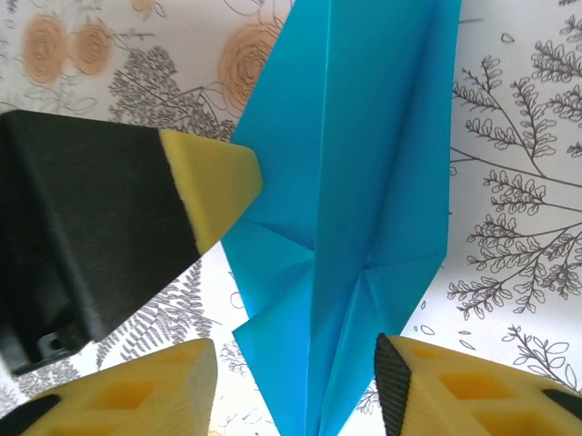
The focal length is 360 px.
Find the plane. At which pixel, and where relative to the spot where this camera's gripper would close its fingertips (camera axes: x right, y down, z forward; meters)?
(364, 182), offset (0.021, -0.047, 0.019)

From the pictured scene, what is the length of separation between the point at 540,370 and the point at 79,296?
0.144 metres

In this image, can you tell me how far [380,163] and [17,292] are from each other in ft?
0.352

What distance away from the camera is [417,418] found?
6.6cm

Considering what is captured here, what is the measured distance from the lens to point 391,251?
0.125 meters

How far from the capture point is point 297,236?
12.5cm

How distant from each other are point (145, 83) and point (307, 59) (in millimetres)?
102

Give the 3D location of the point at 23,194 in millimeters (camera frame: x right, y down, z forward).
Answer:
(-64, -5, 84)

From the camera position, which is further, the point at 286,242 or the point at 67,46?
the point at 67,46

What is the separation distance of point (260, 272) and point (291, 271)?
0.013 m

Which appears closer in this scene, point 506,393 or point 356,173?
point 506,393

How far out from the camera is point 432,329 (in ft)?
0.434

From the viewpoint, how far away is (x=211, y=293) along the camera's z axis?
0.172m

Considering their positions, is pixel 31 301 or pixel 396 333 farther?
pixel 396 333

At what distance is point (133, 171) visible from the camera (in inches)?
3.49

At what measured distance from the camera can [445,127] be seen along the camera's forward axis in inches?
4.68

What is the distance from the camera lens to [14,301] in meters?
0.088

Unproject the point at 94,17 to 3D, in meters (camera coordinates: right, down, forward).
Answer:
(-0.108, -0.108, 0.190)
